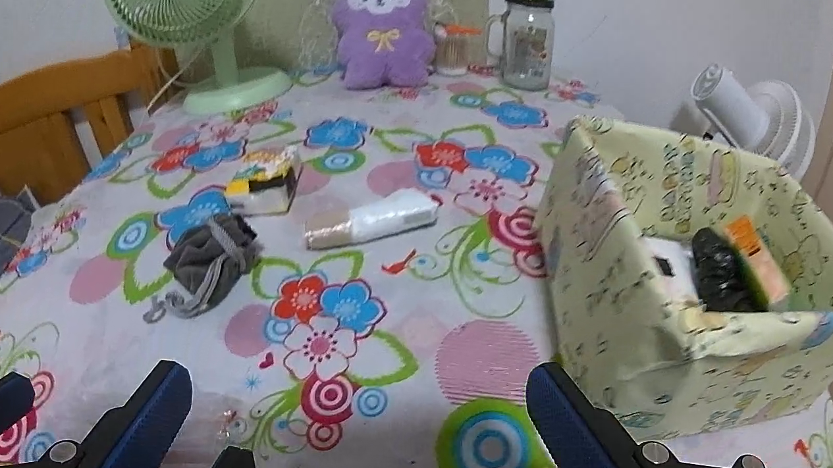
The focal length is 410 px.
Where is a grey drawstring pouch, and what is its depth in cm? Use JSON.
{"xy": [210, 257], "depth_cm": 24.5}
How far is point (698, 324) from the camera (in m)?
0.09
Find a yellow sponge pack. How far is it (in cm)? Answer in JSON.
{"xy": [266, 181], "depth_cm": 31.3}
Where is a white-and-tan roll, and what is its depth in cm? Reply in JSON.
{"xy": [375, 220], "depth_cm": 27.8}
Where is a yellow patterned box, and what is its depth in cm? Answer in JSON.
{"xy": [697, 273], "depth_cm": 18.3}
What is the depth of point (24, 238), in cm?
66.6
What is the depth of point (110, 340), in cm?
22.8
